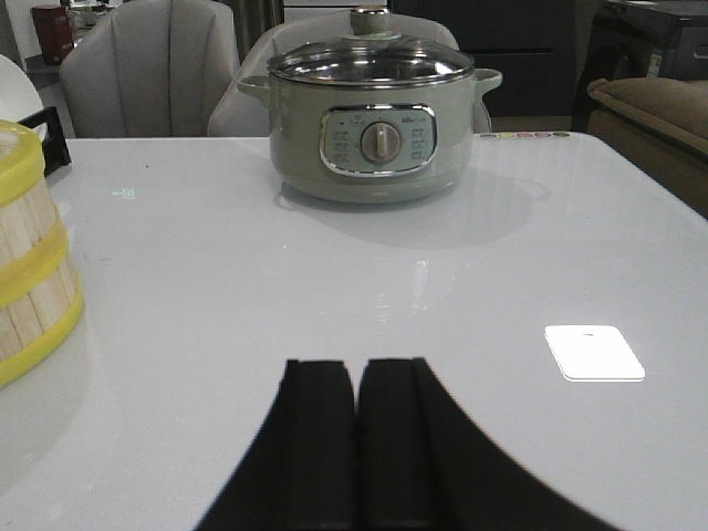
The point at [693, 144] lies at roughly 47.0 inches from the camera.
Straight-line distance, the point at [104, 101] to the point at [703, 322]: 57.5 inches.
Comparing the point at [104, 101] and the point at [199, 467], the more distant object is the point at [104, 101].
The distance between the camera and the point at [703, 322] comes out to 16.6 inches.
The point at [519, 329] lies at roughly 16.4 inches from the camera.
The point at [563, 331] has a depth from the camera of 16.3 inches.
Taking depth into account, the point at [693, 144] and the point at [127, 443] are 50.5 inches apart.
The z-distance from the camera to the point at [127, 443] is 12.8 inches.
